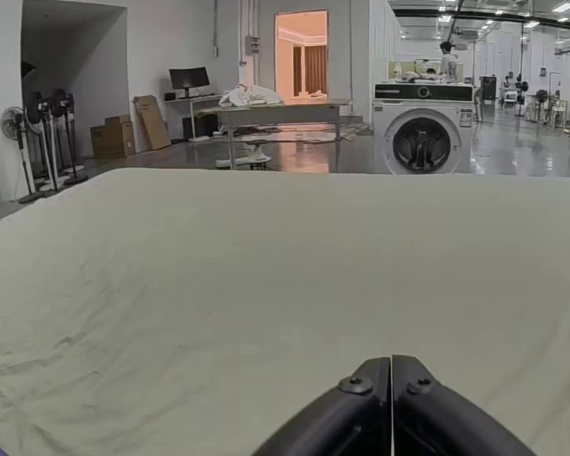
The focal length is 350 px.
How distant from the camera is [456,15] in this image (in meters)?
6.097

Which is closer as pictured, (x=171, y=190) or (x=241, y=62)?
(x=171, y=190)

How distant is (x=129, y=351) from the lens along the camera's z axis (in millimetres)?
405

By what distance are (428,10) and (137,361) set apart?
851.9cm

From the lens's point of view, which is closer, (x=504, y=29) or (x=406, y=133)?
(x=406, y=133)

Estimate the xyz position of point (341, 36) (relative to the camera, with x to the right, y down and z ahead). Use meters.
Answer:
(0.913, -3.712, 6.219)

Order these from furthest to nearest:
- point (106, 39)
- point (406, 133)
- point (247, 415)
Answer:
point (106, 39), point (406, 133), point (247, 415)

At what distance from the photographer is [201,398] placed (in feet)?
1.091

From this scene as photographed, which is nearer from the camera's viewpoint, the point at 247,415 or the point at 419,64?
the point at 247,415

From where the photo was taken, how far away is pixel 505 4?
229.15 inches

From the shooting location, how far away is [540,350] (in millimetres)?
294

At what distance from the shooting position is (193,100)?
19.528 ft

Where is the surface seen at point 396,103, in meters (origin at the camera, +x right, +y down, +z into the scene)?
(0.617, -0.723, 1.886)

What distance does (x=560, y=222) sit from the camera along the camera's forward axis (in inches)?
22.27

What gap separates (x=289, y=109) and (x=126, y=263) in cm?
169.0

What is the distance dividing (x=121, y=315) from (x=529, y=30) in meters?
8.575

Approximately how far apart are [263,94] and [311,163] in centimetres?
171.2

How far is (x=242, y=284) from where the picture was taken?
0.525m

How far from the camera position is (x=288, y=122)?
7.163 ft

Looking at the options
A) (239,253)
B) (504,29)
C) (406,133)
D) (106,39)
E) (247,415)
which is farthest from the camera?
(504,29)

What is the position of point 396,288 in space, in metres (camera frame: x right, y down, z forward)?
(0.148, 0.083, 0.459)

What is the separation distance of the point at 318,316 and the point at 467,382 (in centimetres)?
19.6

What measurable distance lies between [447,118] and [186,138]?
5264 millimetres
